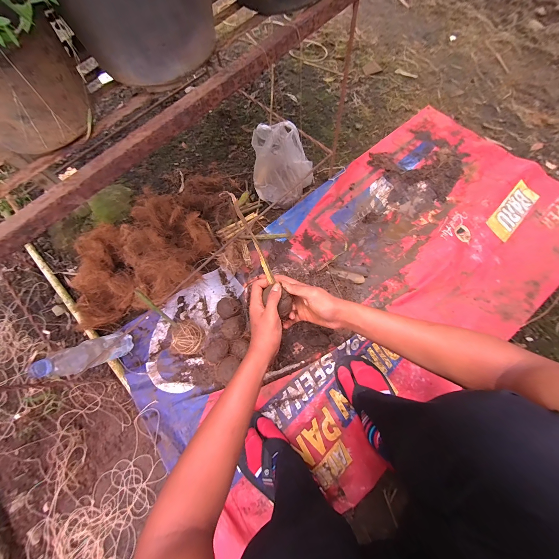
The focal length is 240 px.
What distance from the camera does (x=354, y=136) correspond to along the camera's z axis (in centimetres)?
95.1

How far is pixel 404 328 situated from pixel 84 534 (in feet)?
2.787

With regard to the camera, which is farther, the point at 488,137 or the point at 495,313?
the point at 488,137

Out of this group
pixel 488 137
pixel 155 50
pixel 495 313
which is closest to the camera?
pixel 155 50

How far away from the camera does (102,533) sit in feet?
1.832

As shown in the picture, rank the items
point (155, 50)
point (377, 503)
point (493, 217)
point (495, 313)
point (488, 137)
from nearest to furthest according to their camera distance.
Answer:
point (155, 50), point (377, 503), point (495, 313), point (493, 217), point (488, 137)

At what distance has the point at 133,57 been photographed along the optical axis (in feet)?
0.932

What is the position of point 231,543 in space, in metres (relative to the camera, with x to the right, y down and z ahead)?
(-0.102, 0.561, 0.517)

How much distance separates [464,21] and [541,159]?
0.950 meters

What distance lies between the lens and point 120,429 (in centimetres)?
64.6

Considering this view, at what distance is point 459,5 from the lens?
4.261ft

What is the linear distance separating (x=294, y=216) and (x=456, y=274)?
20.81 inches

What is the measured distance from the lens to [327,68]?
3.560 feet

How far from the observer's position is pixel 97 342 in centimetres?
57.9

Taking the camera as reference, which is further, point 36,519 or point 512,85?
point 512,85

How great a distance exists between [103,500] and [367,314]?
0.762 metres

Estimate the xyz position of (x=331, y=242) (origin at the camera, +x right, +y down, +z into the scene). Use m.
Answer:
(0.170, -0.123, 0.799)

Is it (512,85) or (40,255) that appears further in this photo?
(512,85)

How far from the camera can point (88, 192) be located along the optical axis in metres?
0.306

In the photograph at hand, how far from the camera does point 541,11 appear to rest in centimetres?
123.9

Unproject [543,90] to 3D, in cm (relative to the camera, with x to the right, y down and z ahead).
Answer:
(110.8, -79.5, 102.2)

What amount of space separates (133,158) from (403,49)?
1.491 m

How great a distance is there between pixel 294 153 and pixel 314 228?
9.52 inches
